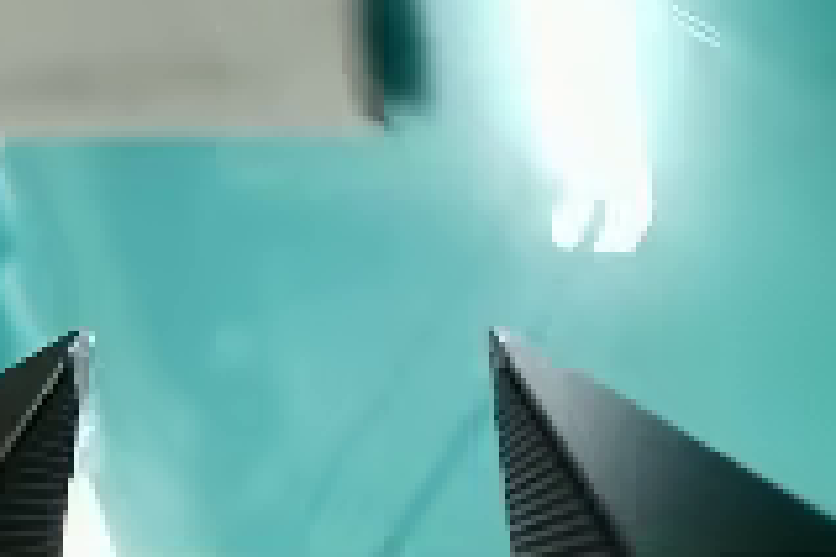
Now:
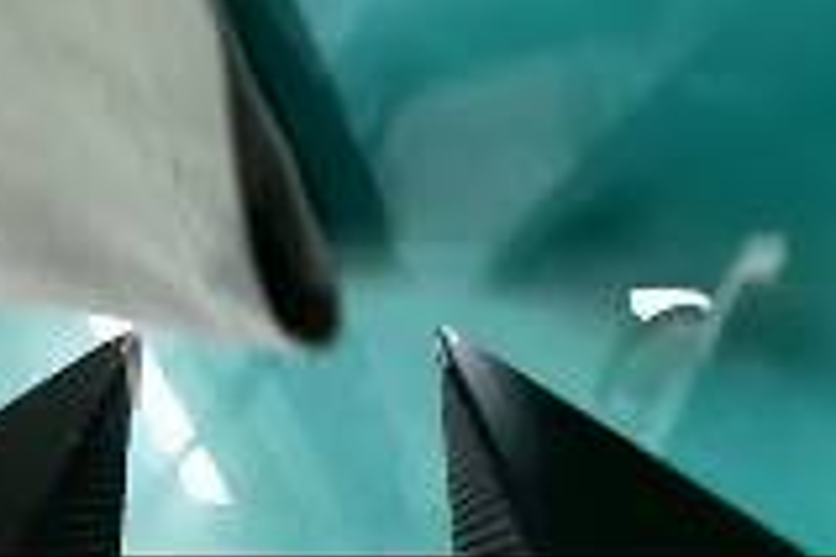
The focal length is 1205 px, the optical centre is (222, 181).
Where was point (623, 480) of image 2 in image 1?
on the gripper
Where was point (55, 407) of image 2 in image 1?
on the gripper
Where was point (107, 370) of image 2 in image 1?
on the gripper
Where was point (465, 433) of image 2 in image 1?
on the gripper
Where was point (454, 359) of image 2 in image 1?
on the gripper
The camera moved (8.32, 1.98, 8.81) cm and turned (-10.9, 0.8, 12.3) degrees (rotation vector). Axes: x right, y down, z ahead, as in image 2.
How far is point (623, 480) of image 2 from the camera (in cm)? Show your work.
Same point in image 1: it moves with the camera, so can't triangulate
Depth by eye ≈ 11.7 cm
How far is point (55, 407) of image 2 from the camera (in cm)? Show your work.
Same point in image 1: it moves with the camera, so can't triangulate
Depth by eye ≈ 13.9 cm
